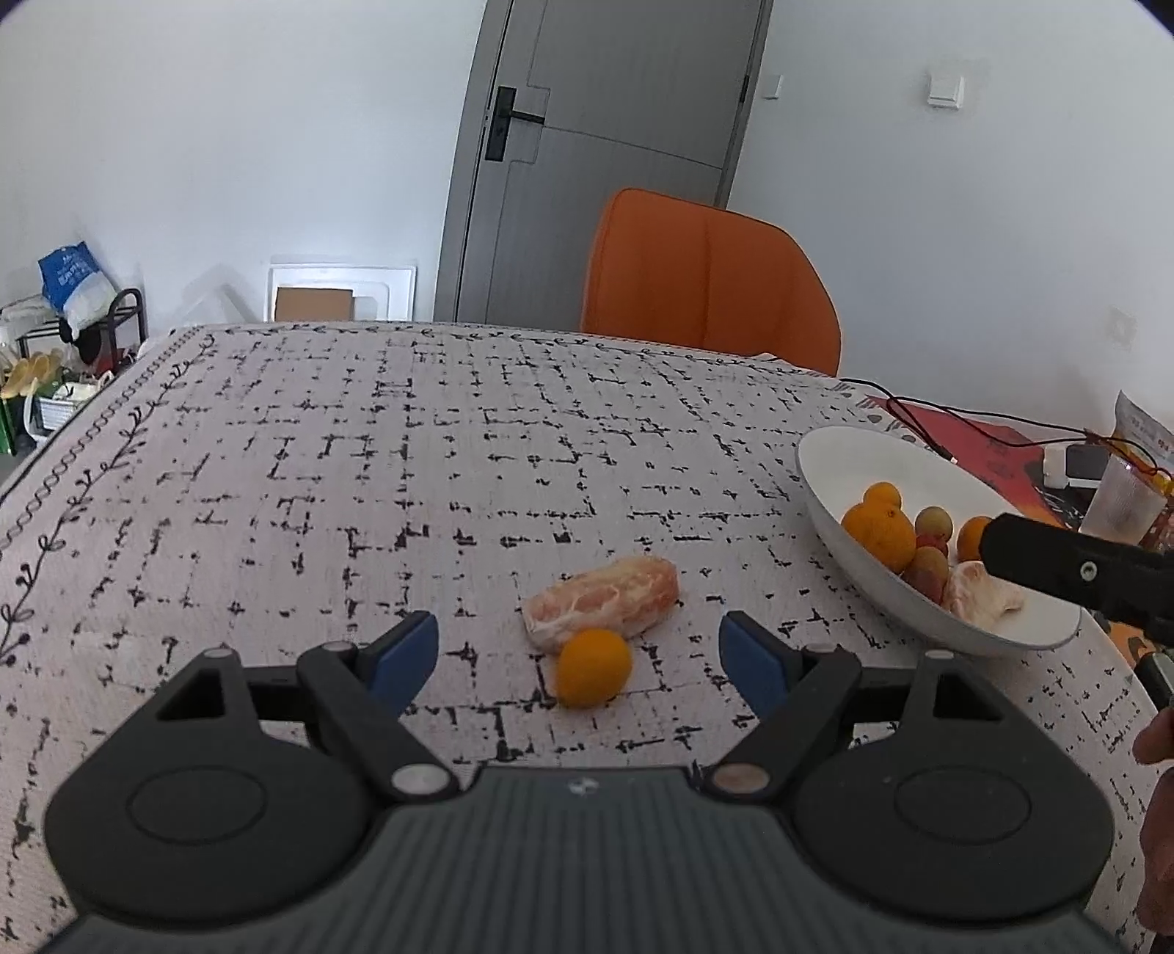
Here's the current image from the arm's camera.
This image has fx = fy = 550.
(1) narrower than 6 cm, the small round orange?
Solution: yep
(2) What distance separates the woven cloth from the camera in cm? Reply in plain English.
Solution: Seen from the camera, the woven cloth lies at a depth of 25 cm.
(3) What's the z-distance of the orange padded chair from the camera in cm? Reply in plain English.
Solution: The orange padded chair sits 80 cm from the camera.
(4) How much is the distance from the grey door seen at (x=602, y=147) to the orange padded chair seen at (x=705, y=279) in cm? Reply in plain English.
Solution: The distance from the grey door to the orange padded chair is 96 cm.
